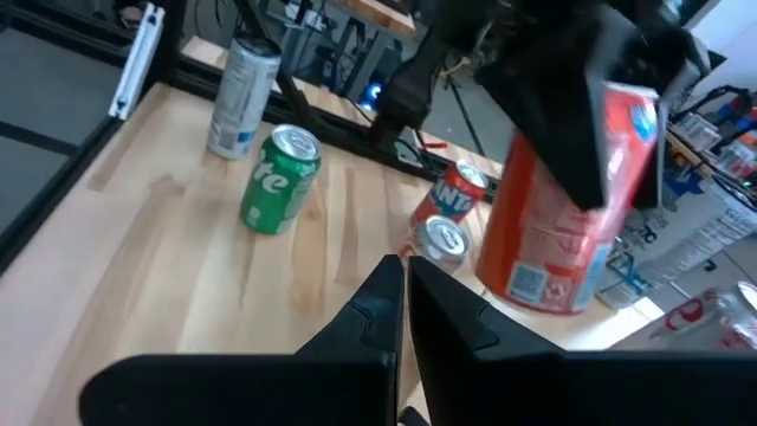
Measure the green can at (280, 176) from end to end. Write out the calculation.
True size ≈ 12.7 cm
Opposite edges: (257, 231), (302, 129)
Apparent size = sqrt((302 - 257)^2 + (231 - 129)^2) = 111 px
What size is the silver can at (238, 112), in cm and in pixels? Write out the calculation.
True size ≈ 15.5 cm
Opposite edges: (227, 157), (259, 38)
Apparent size = sqrt((259 - 227)^2 + (157 - 38)^2) = 123 px
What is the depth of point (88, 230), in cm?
36.1
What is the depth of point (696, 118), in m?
3.004
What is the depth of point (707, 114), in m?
3.151
